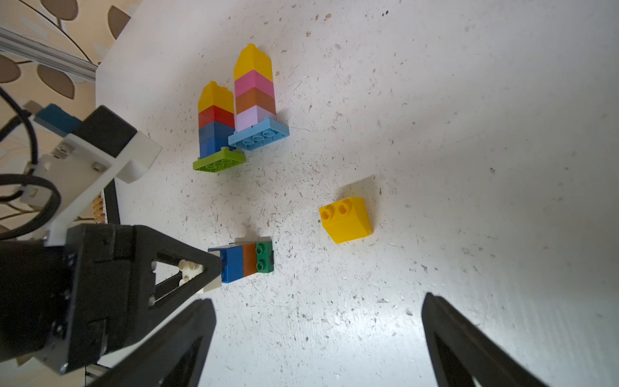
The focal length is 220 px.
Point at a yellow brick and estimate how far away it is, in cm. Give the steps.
Position in the image: (254, 59)
Opposite edges: (237, 61), (271, 63)
Size in the image = sqrt((271 - 237)**2 + (63 - 61)**2) = 34 px
Real size ~ 4.0 cm
Depth = focal length * real size / size in the image = 220 * 4.0 / 34 = 25.9 cm
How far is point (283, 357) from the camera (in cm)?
23.2
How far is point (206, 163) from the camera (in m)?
0.268
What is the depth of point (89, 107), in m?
0.598
